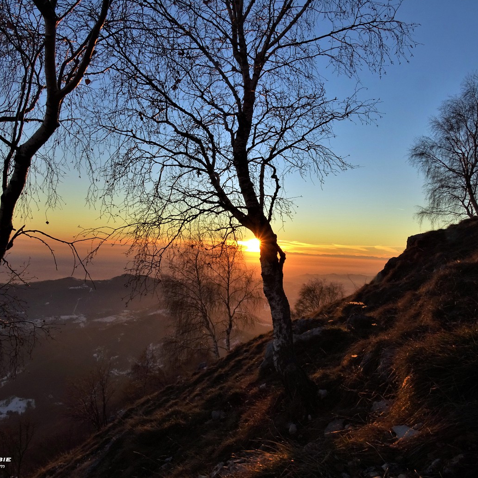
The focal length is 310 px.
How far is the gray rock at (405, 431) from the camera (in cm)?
255.5
